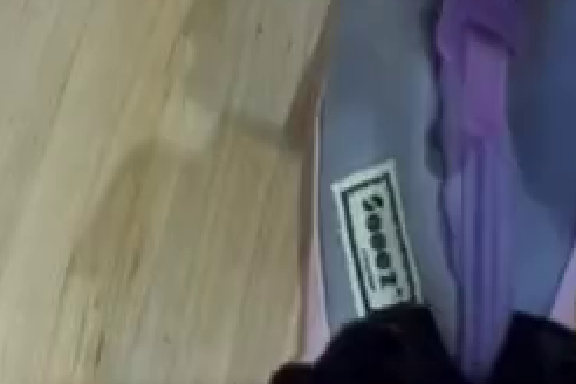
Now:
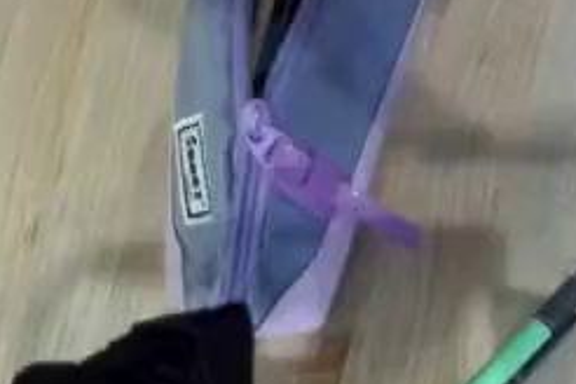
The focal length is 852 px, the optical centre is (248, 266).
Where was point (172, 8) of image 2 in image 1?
[286, 57]
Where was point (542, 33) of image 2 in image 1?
out of view
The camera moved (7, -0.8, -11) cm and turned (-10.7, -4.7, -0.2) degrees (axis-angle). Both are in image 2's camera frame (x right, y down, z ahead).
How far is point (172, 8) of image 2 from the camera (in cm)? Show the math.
Match in image 1: (286, 57)
Lens distortion: small
With the camera's turn undone = (286, 57) rotated by (10.7, 4.7, 0.2) degrees = (363, -124)
Disparity in x = 363 - 172 = 191 px
Pixels from centre = 363 - 248 = 115 px
Depth = (focal length × move right - pixels from centre × move ahead) / disparity = (852 × 7 - 115 × (-11)) / 191 = (5964 - (-1265)) / 191 = 7229 / 191 = 37.8 cm
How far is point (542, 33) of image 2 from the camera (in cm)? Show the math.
Match in image 1: out of view, so can't triangulate
Estimated depth ≈ 36.4 cm
